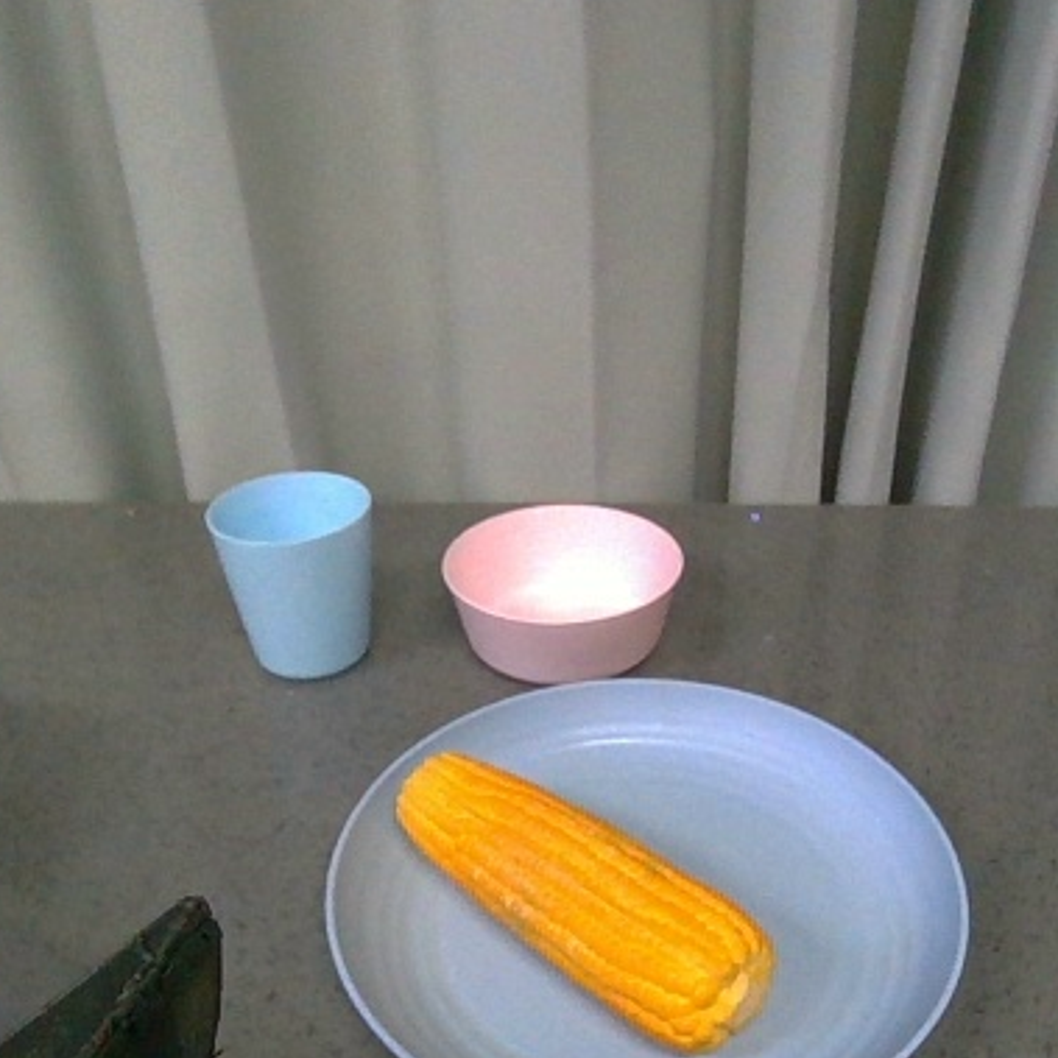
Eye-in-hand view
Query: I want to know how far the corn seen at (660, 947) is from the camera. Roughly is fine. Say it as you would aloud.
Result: three hundred fifty millimetres
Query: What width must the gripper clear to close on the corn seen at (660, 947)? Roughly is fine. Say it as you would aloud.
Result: forty-eight millimetres
